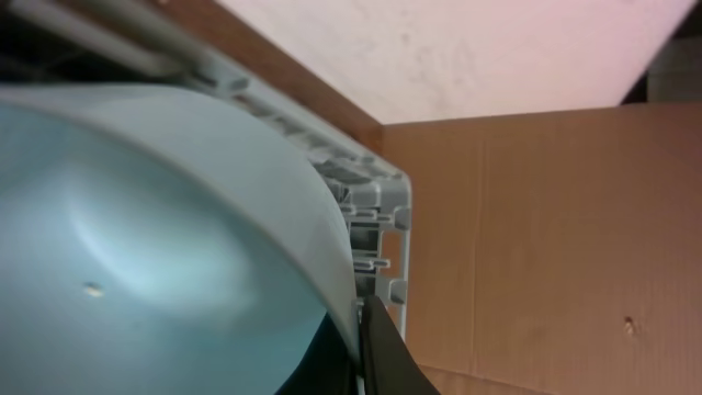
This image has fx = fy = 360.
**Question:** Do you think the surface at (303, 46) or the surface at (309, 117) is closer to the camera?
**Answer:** surface at (309, 117)

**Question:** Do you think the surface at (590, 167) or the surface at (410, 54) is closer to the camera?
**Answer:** surface at (410, 54)

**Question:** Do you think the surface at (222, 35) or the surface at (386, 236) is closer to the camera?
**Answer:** surface at (222, 35)

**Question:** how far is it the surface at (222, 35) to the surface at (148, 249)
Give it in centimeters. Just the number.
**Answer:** 24.3

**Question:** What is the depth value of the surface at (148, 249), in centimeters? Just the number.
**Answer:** 13.4

